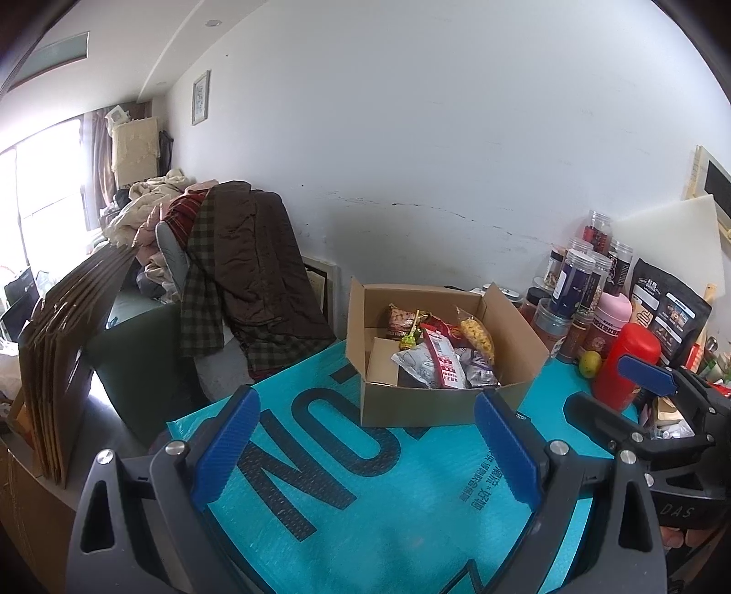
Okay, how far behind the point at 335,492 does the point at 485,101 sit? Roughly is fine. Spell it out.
Nine inches
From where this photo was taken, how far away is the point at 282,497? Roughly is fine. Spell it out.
Ten inches
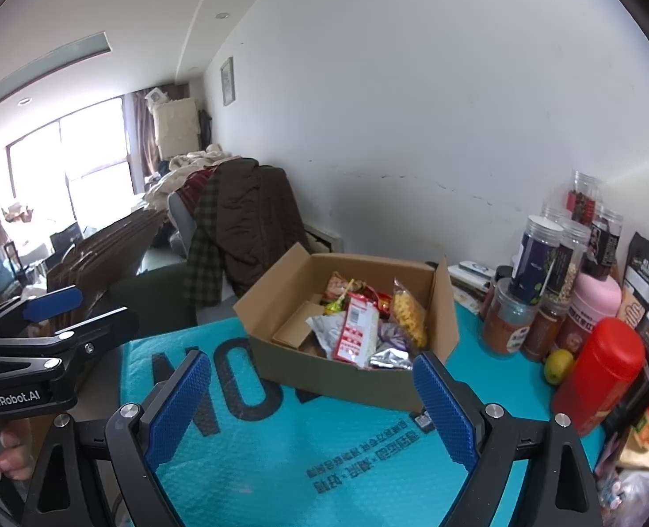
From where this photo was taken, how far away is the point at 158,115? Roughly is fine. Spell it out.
Eighty-seven inches
